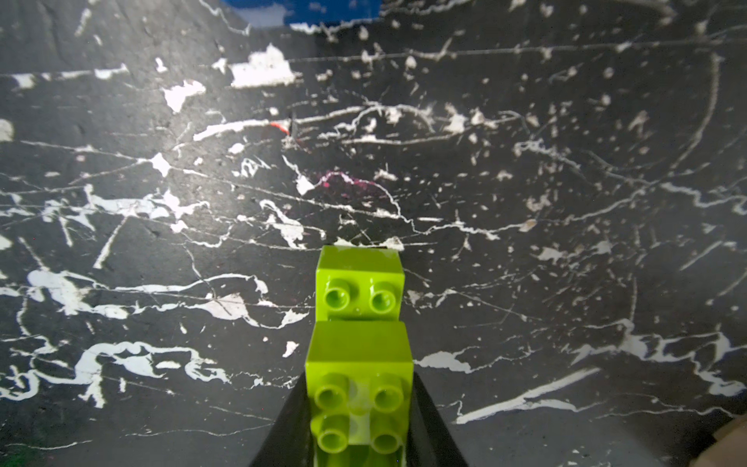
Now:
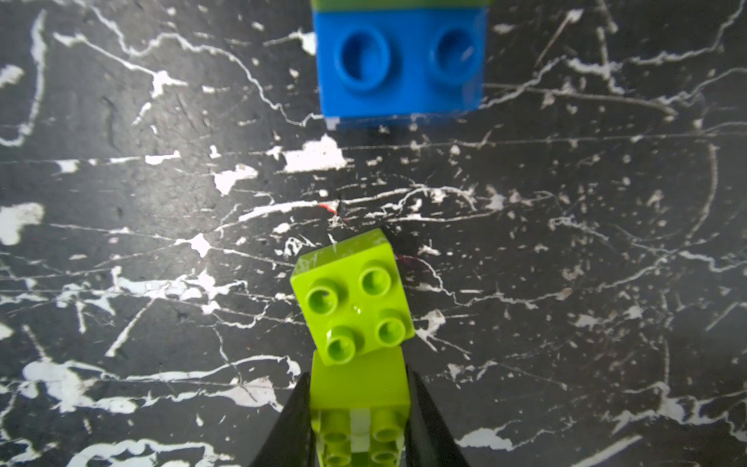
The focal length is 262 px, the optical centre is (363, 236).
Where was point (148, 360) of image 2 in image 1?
[130, 273]
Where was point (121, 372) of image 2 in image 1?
[110, 283]
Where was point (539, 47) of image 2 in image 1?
out of view
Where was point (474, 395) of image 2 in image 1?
[433, 321]
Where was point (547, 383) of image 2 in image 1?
[506, 314]
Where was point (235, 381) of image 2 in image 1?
[209, 295]
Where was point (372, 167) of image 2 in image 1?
[322, 83]
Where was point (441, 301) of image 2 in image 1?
[399, 228]
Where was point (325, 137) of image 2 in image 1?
[270, 47]
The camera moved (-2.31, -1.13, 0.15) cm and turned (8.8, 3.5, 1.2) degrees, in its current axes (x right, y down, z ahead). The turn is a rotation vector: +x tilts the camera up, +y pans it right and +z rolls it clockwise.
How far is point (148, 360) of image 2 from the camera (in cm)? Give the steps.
In image 1: (130, 273)
Lens distortion: small, but non-square pixels can throw off triangulation
Depth by eye ≈ 10.2 cm
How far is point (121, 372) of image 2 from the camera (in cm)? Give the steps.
In image 1: (110, 283)
Lens distortion: small, but non-square pixels can throw off triangulation
Depth by eye ≈ 10.2 cm
